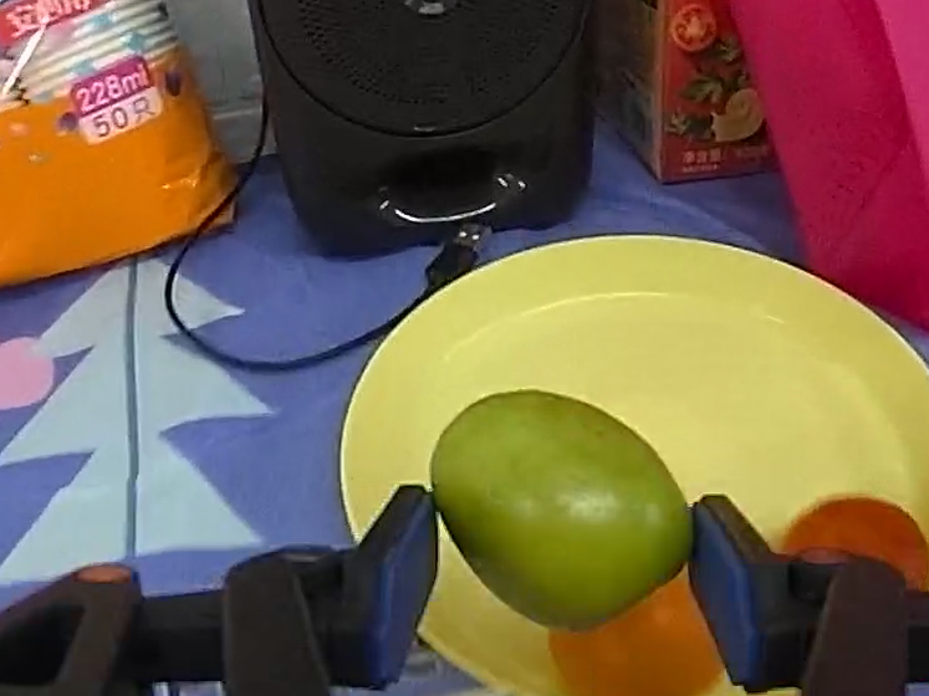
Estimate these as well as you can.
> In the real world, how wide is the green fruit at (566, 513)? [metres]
0.034
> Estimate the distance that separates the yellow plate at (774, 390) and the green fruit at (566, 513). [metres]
0.179
